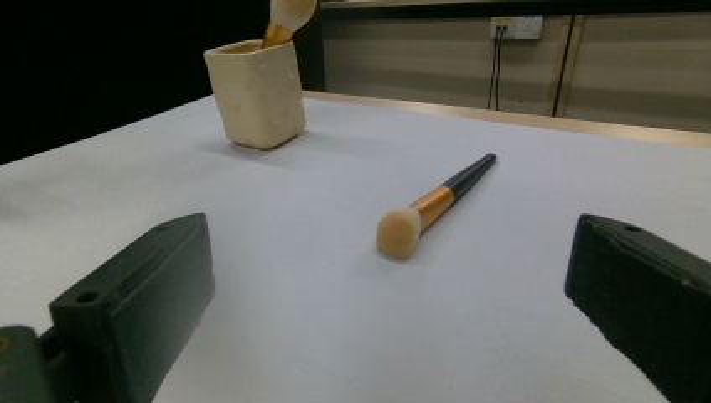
Query: What's the cream square cup @ [255, 93]'s width? Roughly is fine. Say it as you would aloud.
Result: ten centimetres
Query: From this vantage point, how far off is the cream square cup @ [255, 93]? Roughly is fine. Say it as you would aloud.
Result: thirty-eight centimetres
Query: How far away from the viewer does the makeup brush @ [285, 19] sit? Roughly is fine. Say it as you would aloud.
Result: thirty-eight centimetres
